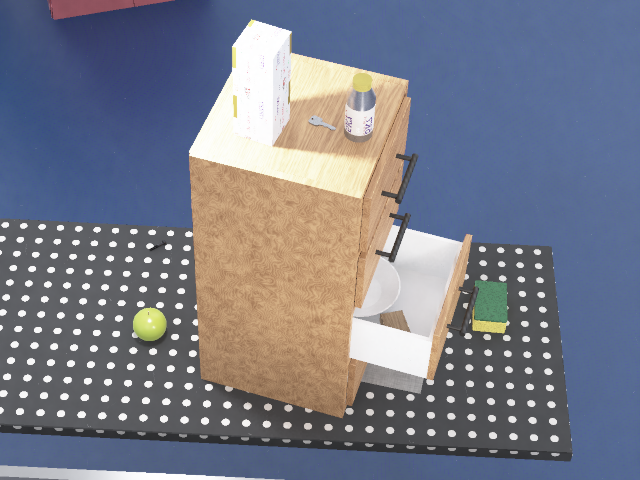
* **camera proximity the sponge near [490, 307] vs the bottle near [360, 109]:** The bottle
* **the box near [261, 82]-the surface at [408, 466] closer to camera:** The box near [261, 82]
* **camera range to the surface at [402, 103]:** 2.22m
